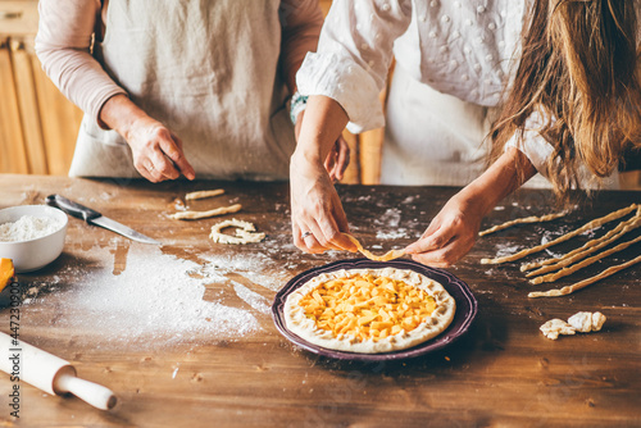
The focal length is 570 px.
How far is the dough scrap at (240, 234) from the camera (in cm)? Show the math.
Opposite edges: (209, 234), (266, 234)
True size ≈ 16.3 cm
Size in the image = 266 − 209 = 57 px
Depth = focal length × true size ÷ size in the image = 570 × 16.3 ÷ 57 = 163.0 cm
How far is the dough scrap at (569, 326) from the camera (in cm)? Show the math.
Opposite edges: (540, 331), (606, 318)
True size ≈ 14.2 cm
Size in the image = √((606 − 540)² + (331 − 318)²) = 67 px
Depth = focal length × true size ÷ size in the image = 570 × 14.2 ÷ 67 = 120.8 cm
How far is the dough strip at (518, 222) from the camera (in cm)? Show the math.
Opposite edges: (479, 232), (567, 212)
True size ≈ 26.6 cm
Size in the image = √((567 − 479)² + (232 − 212)²) = 90 px
Depth = focal length × true size ÷ size in the image = 570 × 26.6 ÷ 90 = 168.5 cm
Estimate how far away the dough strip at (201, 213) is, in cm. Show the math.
Opposite edges: (171, 217), (242, 207)
True size ≈ 22.2 cm
Size in the image = √((242 − 171)² + (217 − 207)²) = 72 px
Depth = focal length × true size ÷ size in the image = 570 × 22.2 ÷ 72 = 175.8 cm
